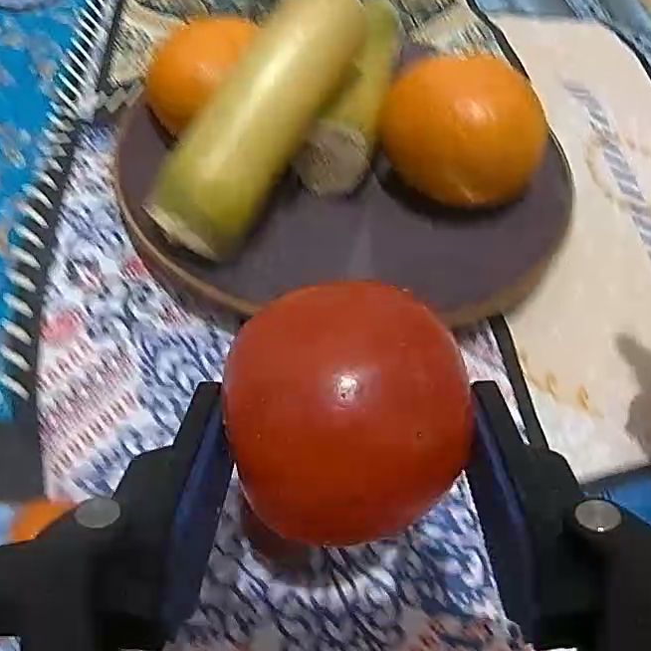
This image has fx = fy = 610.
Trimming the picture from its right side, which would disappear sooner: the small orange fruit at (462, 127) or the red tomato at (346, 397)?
The small orange fruit

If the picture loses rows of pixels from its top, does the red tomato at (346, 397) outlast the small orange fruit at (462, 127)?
Yes

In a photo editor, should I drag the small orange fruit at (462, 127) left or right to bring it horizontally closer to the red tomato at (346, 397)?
Left

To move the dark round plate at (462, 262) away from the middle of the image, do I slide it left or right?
Right

